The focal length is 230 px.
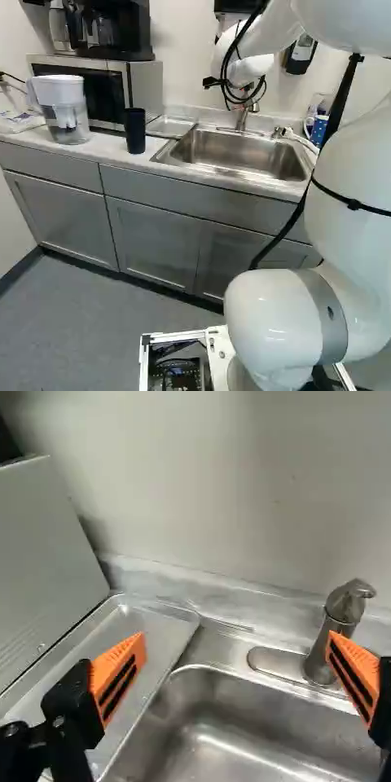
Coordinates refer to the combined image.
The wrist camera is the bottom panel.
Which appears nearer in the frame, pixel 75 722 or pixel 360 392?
pixel 75 722

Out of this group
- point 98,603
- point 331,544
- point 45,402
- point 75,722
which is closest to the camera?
point 75,722

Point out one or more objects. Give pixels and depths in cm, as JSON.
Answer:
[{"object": "faucet", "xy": [349, 602], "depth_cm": 25.3}, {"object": "sink", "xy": [240, 730], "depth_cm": 45.7}]

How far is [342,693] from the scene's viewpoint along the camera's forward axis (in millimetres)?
330

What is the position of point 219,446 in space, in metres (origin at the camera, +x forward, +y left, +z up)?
(0.323, -0.034, 0.200)

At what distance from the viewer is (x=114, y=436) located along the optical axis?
390 millimetres

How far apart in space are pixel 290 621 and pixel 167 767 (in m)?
0.37

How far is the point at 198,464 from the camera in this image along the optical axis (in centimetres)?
35.3

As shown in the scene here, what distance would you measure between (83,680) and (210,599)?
0.37 meters

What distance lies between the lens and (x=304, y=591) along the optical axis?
1.312 feet

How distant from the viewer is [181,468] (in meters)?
0.37

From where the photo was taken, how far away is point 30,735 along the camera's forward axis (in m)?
0.12

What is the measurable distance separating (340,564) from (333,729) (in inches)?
10.79

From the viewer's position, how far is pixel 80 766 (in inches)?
3.73

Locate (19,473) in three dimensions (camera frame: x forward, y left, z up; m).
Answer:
(0.362, 0.246, 0.161)

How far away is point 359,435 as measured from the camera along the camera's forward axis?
0.24 m

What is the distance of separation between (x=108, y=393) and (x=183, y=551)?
265 mm
